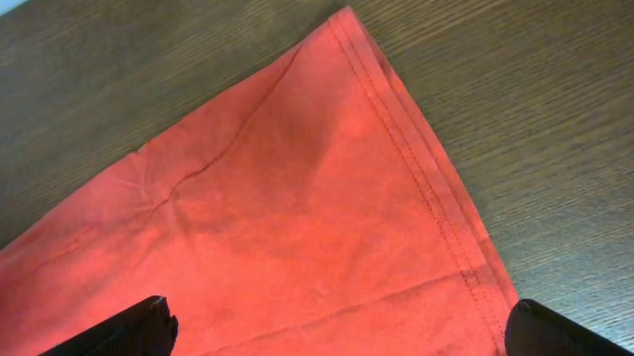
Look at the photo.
the red cloth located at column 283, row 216 approach-axis distance ahead of gripper (mm) = 118
the red cloth horizontal side vs hand = left
